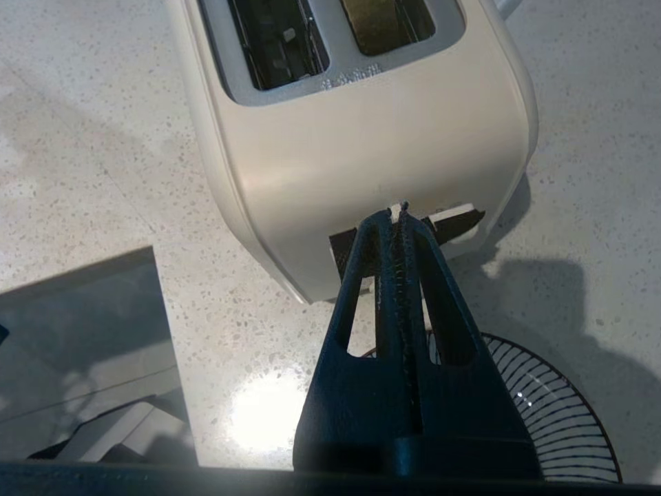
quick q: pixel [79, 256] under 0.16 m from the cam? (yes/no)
no
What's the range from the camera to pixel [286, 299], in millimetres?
305 mm
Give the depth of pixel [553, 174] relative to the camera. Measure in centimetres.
31.3 cm
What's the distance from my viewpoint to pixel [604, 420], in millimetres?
269 mm
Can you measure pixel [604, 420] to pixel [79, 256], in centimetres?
37.2 cm
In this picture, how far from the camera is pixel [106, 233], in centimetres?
33.1 cm
